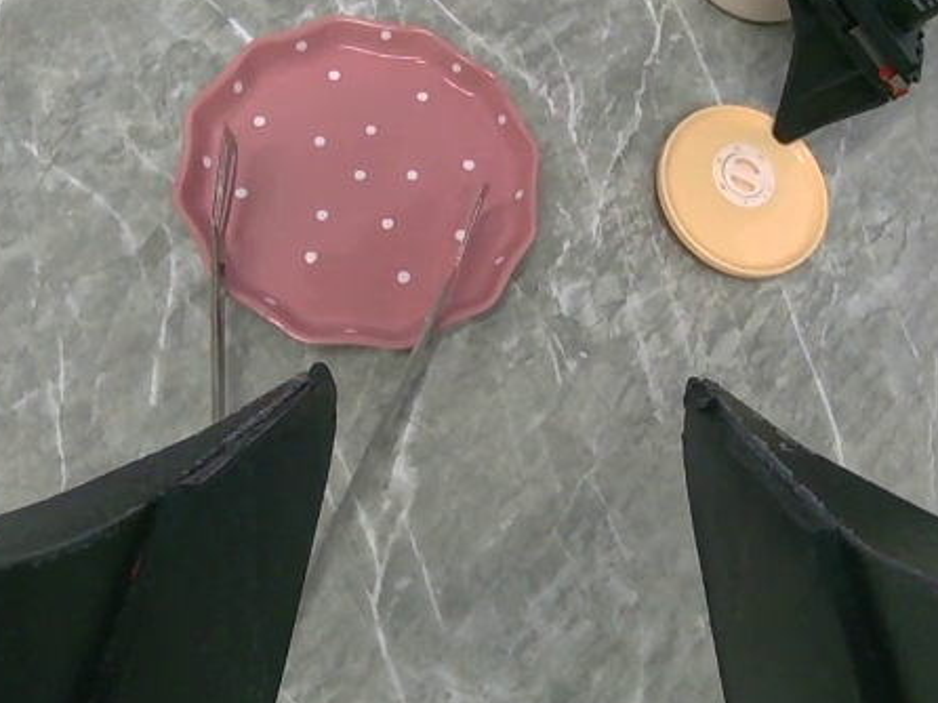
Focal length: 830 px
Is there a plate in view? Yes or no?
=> yes
